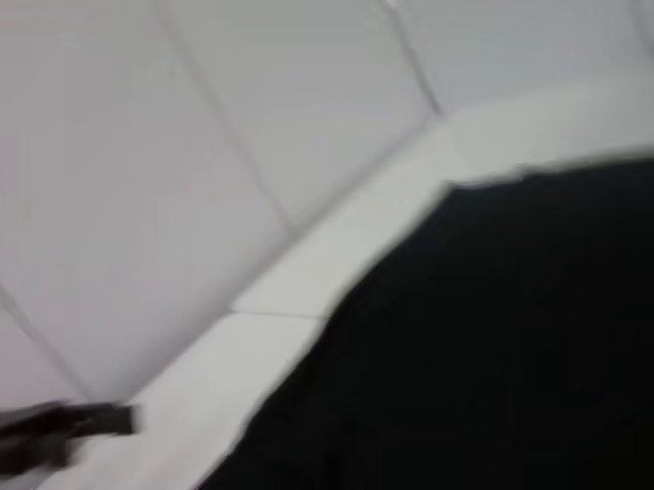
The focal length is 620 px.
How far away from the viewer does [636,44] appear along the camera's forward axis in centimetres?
88.3

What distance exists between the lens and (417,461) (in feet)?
1.428

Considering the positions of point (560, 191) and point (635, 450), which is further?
point (560, 191)

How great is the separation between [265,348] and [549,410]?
0.386m

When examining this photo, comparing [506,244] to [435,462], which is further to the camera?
[506,244]

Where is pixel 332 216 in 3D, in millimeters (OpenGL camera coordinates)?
(-1, 51, -1040)

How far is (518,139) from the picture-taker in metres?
0.899

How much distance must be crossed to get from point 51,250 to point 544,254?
1.936ft

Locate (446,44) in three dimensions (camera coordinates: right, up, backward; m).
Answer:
(0.194, 0.349, -1.073)

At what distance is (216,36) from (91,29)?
0.576 ft

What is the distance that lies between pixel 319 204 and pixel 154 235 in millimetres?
285

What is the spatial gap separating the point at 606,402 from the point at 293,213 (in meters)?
0.669

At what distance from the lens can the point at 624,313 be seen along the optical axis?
0.458 meters

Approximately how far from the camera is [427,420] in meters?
0.466

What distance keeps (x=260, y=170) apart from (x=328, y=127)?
0.151 m

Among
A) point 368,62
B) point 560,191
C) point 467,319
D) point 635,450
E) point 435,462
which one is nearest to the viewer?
point 635,450

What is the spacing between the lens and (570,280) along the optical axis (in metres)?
0.527

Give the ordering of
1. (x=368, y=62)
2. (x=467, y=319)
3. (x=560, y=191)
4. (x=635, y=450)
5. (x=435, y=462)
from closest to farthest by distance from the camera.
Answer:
(x=635, y=450) → (x=435, y=462) → (x=467, y=319) → (x=560, y=191) → (x=368, y=62)

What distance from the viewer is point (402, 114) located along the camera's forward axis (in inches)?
43.95

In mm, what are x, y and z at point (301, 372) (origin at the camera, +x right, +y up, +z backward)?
(-32, -127, -625)

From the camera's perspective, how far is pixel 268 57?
957 millimetres

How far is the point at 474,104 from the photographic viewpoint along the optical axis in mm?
1121

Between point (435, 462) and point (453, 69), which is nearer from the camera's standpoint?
point (435, 462)
